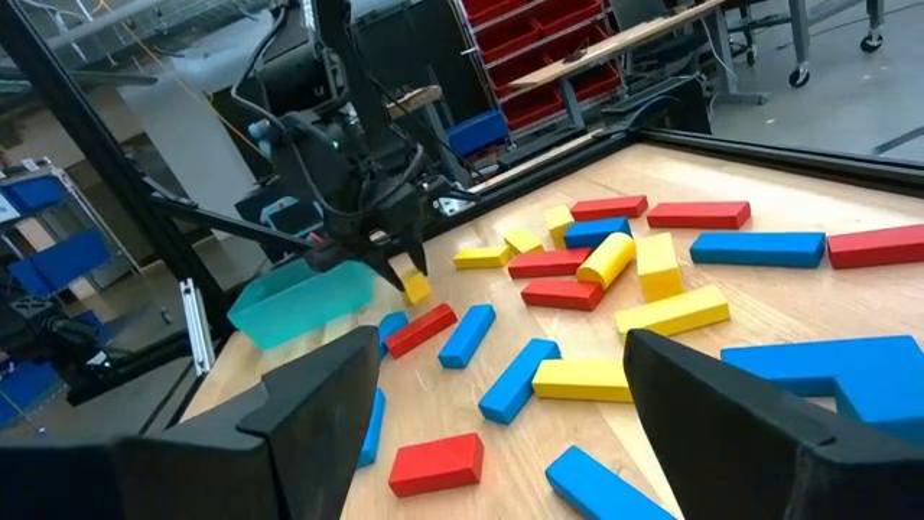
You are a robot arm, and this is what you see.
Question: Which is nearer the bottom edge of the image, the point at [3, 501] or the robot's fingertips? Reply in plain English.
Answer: The point at [3, 501] is closer to the bottom edge than the robot's fingertips.

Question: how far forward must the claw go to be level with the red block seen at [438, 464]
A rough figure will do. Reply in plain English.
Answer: Roughly 6 inches ahead of the tips.

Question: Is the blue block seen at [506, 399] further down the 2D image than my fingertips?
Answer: Yes.

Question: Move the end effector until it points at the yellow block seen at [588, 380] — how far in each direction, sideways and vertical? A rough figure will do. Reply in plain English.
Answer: Adjust 3 inches right and 5 inches down.

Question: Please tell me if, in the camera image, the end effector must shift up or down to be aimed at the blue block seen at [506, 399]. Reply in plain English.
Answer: Looks like down.

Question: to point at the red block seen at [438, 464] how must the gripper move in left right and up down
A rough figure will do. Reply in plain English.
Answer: Move 1 inch left and 7 inches down to align with the red block seen at [438, 464].

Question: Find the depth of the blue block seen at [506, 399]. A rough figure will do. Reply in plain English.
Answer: Around 13 inches.

